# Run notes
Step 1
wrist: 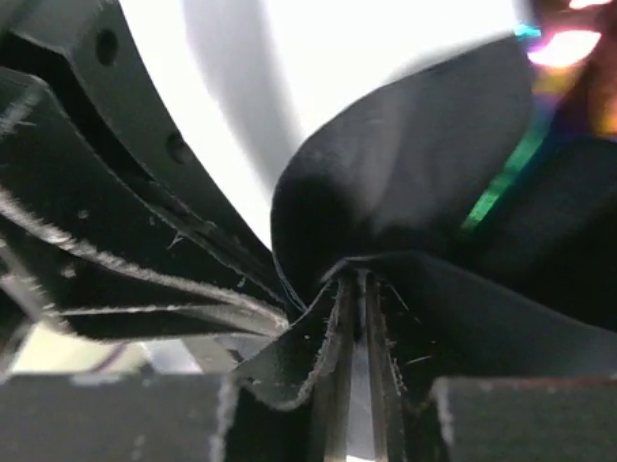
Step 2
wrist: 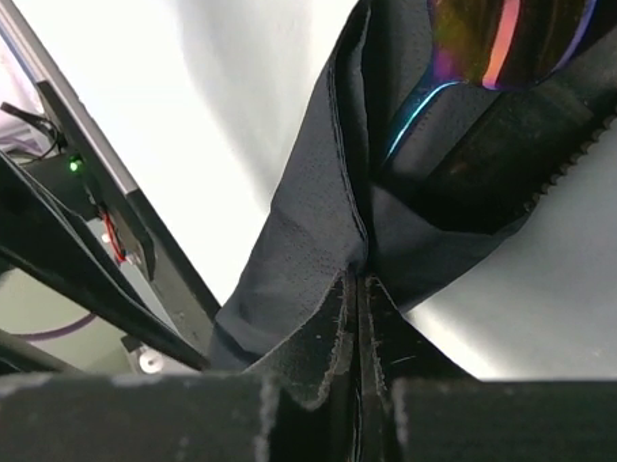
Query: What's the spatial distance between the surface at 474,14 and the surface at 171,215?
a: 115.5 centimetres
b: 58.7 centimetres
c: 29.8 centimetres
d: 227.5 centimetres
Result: c
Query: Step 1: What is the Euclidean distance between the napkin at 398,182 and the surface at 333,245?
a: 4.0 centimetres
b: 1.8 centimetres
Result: a
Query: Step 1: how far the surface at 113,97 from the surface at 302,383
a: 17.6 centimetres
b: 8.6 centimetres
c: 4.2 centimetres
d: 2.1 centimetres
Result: b
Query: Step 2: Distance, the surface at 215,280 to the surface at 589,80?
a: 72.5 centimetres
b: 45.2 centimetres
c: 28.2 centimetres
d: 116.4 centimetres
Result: c
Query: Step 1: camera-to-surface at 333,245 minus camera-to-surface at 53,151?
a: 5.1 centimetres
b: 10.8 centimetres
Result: a
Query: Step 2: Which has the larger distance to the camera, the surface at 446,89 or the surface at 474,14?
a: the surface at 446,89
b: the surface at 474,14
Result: a
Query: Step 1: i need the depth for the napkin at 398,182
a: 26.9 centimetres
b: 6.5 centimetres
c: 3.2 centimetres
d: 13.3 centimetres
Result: d
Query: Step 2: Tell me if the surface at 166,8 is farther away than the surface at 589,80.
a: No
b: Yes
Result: b
